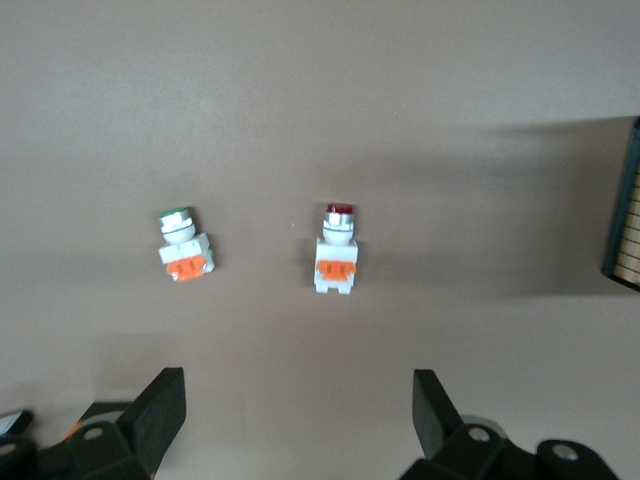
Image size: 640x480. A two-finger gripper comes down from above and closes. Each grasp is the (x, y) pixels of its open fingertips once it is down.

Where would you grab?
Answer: [[156, 248], [215, 232]]

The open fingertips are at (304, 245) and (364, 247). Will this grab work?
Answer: Yes

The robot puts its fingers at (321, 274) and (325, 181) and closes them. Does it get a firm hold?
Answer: No

